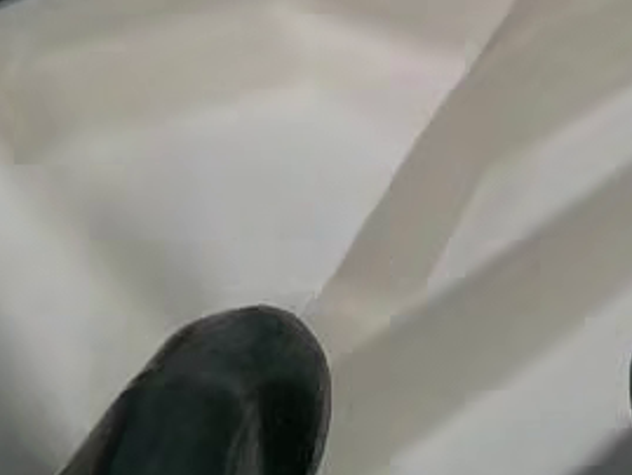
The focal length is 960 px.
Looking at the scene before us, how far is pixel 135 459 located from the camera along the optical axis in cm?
6.7

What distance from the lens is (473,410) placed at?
0.420 feet

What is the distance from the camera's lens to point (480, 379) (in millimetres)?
132

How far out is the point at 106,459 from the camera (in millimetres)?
68

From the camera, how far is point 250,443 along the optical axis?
2.87 inches

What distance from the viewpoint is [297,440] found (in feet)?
0.279

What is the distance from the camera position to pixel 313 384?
0.297ft

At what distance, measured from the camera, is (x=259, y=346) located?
86mm
